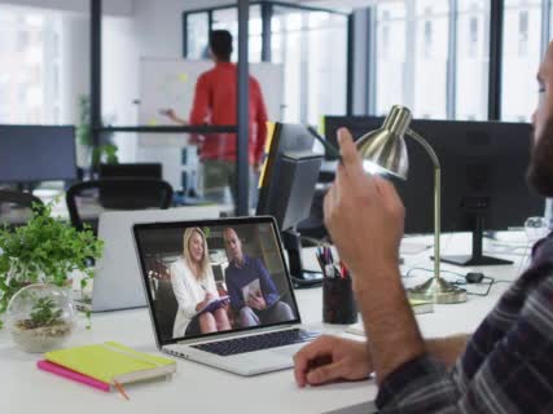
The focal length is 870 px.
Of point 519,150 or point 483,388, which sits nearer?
point 483,388

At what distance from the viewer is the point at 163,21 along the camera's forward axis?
9.58m

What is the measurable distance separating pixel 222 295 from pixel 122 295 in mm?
370

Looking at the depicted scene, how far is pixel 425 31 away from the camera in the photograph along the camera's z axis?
8681mm

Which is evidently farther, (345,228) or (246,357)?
(246,357)

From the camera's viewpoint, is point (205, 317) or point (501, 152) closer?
point (205, 317)

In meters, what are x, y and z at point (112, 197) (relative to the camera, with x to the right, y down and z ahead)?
(-0.75, -0.04, 3.99)

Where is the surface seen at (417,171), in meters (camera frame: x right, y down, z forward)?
(0.43, -0.11, 2.61)

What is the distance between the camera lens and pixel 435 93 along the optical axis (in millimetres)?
8686

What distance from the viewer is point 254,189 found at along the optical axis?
19.0 feet

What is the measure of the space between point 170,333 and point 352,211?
567 mm

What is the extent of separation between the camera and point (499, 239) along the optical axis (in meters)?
3.36

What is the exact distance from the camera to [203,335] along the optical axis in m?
1.68

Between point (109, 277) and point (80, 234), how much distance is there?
0.76ft

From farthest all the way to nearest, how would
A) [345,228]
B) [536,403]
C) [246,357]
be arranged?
[246,357] → [345,228] → [536,403]

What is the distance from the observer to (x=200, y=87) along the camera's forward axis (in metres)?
5.90

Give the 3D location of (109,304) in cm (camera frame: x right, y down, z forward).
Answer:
(-38, 22, 198)

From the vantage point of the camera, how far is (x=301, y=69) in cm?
951

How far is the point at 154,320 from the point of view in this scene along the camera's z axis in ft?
5.37

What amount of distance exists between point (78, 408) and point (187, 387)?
0.19 metres

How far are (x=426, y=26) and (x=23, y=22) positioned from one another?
175 inches

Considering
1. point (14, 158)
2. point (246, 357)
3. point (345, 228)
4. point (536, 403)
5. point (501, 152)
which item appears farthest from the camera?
point (14, 158)

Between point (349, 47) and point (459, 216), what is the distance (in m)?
6.70
